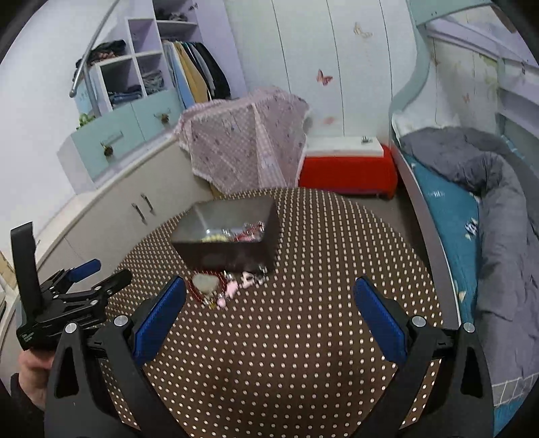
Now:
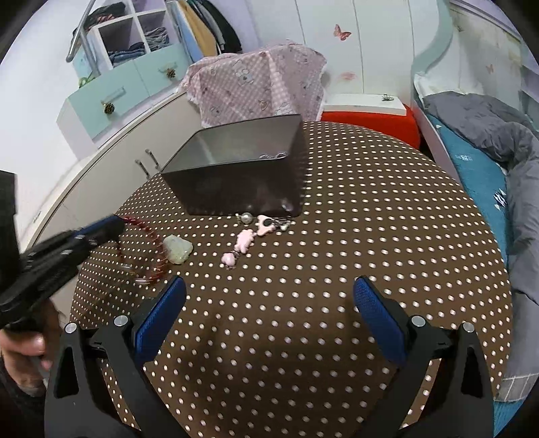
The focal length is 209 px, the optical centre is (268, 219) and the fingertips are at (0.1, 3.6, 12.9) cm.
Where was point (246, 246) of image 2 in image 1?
[233, 293]
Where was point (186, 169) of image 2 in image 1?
[189, 239]
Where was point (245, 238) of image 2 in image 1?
[232, 288]
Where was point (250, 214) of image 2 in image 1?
[236, 272]
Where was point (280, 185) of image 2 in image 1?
[258, 253]
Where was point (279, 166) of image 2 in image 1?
[255, 243]
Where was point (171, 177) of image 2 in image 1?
[176, 245]
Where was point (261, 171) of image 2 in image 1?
[244, 245]
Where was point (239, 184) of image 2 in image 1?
[228, 252]
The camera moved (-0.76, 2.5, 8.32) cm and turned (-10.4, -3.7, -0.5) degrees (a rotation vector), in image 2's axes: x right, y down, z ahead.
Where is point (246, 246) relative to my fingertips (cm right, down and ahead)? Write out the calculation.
In image 1: (233, 293)
Lens distortion: small
Without the rotation = (233, 293) rotated by (10.4, 3.7, 0.5) degrees = (248, 252)
Parallax in y = 252 − 246 = 6 px, too small to triangulate
Depth by eye ≈ 18.7 cm
Right of the camera = (x − centre x) × depth ÷ focal length = (246 − 268) × 18.7 ÷ 209 = -2.0 cm
Down from the camera = (y − centre y) × depth ÷ focal length = (246 − 219) × 18.7 ÷ 209 = 2.4 cm
From the fingertips = (right, down, depth) − fingertips = (-2.0, 2.4, 18.7) − (0.1, 3.6, 12.9) = (-2.1, -1.2, 5.8) cm
Would the fingertips close on that exact spot? no
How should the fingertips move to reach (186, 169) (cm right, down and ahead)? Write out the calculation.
In image 1: (189, 239)
Lens distortion: too large to triangulate
Depth by eye ≈ 18.2 cm
Right of the camera ≈ -7.8 cm
Down from the camera ≈ -4.7 cm
From the fingertips = (right, down, depth) − fingertips = (-7.8, -4.7, 18.2) − (0.1, 3.6, 12.9) = (-7.9, -8.3, 5.3) cm
Would the fingertips close on that exact spot? no
